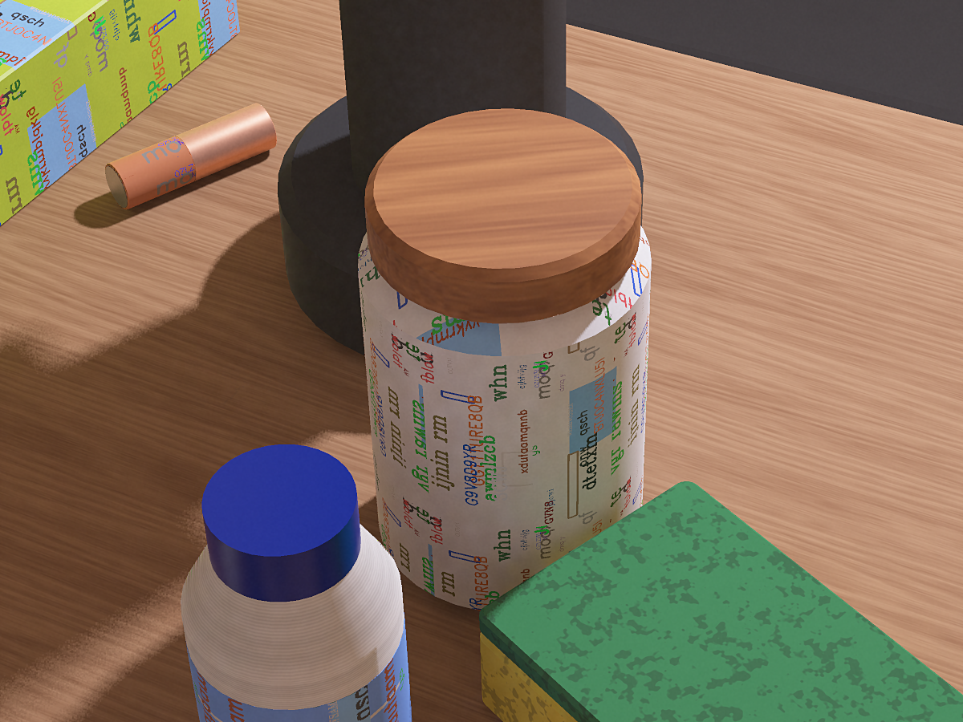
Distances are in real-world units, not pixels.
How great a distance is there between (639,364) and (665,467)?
0.244 feet

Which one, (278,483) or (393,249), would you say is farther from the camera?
(393,249)

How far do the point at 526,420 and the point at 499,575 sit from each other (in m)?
0.050

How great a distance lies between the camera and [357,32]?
54.2 centimetres

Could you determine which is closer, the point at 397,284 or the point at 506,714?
the point at 397,284

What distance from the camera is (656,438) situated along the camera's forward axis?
0.561 meters

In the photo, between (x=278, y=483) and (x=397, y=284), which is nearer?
(x=278, y=483)

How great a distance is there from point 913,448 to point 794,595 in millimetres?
92

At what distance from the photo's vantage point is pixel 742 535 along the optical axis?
1.616 feet

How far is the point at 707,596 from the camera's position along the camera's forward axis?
0.479 m

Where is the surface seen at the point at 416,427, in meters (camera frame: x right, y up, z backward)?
(-0.014, -0.015, -0.480)

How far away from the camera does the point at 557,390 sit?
1.526 feet

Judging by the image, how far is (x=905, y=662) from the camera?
465mm

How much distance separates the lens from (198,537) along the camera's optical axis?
21.23 inches

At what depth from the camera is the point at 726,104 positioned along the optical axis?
2.185ft

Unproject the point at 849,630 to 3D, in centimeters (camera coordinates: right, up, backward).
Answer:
(7.9, -5.8, -47.1)

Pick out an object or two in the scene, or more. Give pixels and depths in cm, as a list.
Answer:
- bottle (293,598): 42.0 cm
- battery (190,156): 63.4 cm

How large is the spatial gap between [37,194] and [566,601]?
0.241 metres
